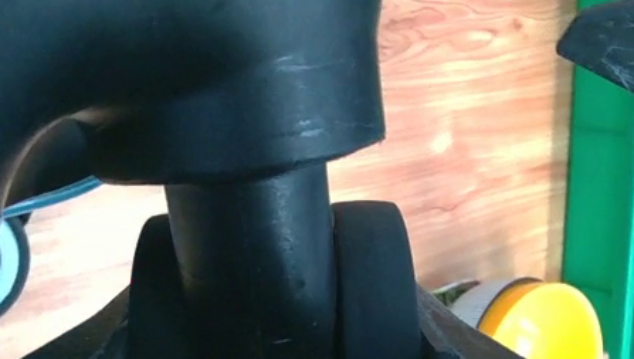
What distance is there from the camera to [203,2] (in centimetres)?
7.2

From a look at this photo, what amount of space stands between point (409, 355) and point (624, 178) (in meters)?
0.43

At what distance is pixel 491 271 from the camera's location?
0.46m

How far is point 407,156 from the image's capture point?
1.308 feet

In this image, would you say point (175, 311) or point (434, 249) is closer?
point (175, 311)

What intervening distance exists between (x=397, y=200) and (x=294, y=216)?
1.017 feet

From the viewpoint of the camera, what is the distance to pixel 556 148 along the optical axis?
50.4cm

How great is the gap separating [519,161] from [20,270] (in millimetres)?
371

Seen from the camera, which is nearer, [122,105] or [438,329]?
[122,105]

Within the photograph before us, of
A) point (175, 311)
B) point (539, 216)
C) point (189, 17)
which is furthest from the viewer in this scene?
point (539, 216)

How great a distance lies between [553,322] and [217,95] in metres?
0.37

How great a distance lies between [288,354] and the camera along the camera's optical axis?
0.10m

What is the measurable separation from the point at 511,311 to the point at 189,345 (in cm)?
29.1

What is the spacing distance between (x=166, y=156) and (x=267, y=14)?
23 millimetres

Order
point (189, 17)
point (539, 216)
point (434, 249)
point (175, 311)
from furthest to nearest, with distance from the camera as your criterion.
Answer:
point (539, 216) > point (434, 249) > point (175, 311) > point (189, 17)

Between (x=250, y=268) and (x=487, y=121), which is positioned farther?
(x=487, y=121)

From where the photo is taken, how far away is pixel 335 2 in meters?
0.08

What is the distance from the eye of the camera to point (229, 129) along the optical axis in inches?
3.15

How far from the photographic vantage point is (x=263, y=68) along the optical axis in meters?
0.08

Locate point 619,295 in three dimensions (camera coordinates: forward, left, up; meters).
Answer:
(0.470, -0.228, -0.088)

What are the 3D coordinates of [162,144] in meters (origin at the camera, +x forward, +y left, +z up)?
(0.081, 0.021, 0.005)

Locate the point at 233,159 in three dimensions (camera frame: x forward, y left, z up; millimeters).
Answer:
(82, 11, 3)

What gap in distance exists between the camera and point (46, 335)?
0.864 ft
